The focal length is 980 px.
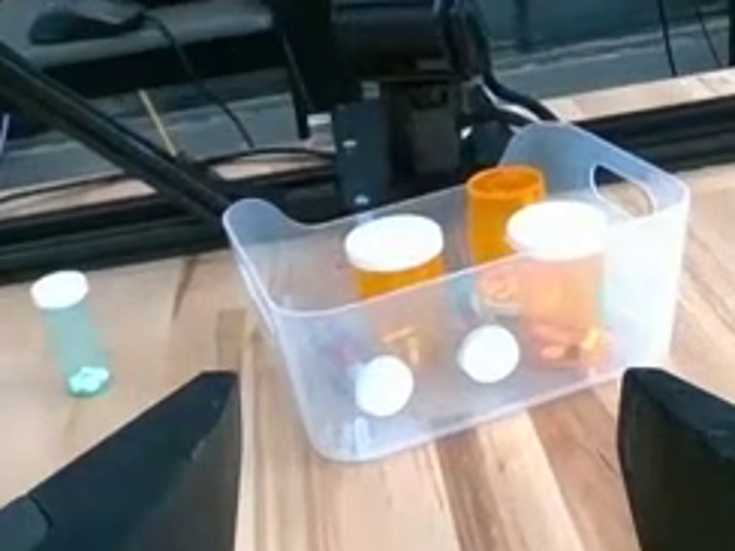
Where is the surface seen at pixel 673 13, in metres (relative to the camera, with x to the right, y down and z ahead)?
(1.102, -0.946, 3.499)

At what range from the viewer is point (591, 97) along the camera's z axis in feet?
2.585

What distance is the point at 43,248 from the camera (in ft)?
2.105

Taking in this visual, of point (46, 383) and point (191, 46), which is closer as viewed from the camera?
point (46, 383)

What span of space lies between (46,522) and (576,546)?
0.322m

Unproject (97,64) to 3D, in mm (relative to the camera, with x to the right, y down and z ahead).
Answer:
(-265, -208, 948)

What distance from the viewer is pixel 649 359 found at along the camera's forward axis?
458 millimetres

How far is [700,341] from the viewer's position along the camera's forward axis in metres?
0.471

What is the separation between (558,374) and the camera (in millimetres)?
440

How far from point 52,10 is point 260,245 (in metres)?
0.635

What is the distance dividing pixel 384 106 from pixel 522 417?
0.261m

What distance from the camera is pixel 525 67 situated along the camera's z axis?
3506 mm

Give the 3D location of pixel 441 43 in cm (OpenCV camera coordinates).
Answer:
(4.3, -13.6, 56.8)

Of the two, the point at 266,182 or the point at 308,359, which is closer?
the point at 308,359

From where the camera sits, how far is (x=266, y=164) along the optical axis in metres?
0.737

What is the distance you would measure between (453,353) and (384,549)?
8.5 centimetres

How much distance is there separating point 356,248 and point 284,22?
554mm

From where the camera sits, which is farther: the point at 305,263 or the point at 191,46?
the point at 191,46

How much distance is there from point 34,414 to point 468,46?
12.67 inches

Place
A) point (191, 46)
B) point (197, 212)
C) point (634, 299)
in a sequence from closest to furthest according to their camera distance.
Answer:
1. point (634, 299)
2. point (197, 212)
3. point (191, 46)

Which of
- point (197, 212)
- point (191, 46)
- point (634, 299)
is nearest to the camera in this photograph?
point (634, 299)

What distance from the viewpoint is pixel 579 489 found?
0.392 meters

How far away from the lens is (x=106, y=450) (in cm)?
8.4
